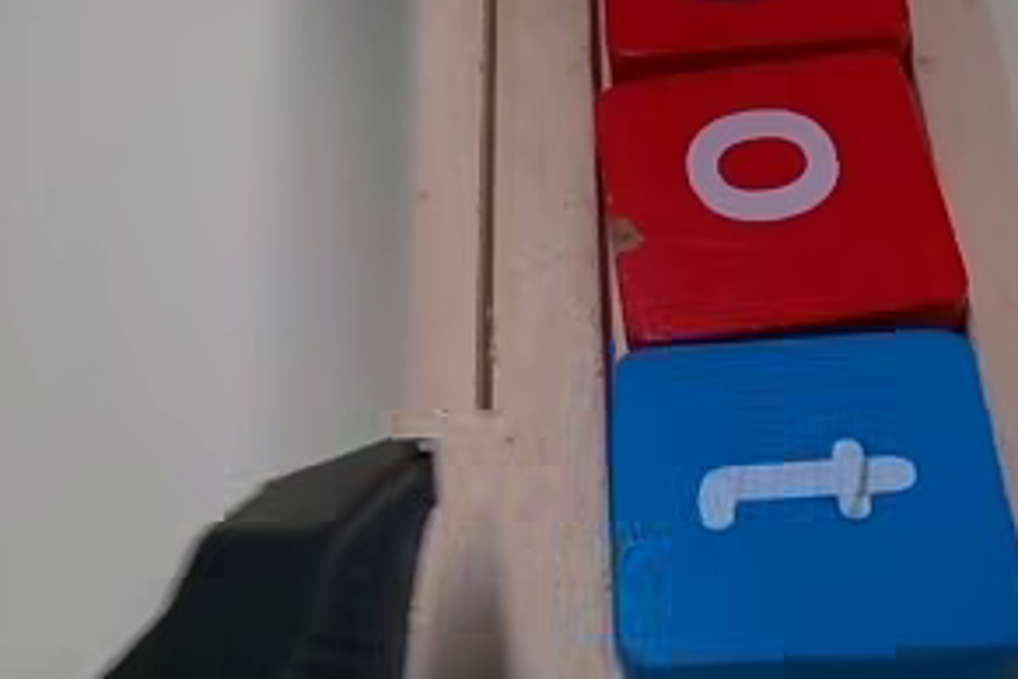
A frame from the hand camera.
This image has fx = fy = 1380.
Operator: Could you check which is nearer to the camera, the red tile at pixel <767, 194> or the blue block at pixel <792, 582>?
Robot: The blue block is closer.
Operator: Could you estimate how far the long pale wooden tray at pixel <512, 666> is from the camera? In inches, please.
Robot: It's about 4.5 in away.
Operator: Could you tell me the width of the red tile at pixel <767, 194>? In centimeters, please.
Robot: About 3.0 cm.
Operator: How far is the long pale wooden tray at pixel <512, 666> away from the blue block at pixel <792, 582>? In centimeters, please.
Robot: Just about 2.5 cm.
